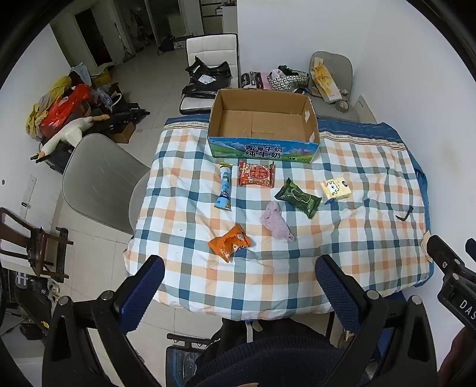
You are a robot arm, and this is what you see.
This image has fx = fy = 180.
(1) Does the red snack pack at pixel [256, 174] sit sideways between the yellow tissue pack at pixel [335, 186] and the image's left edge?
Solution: yes
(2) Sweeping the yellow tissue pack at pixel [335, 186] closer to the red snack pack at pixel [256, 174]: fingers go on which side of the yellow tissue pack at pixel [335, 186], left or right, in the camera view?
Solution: right
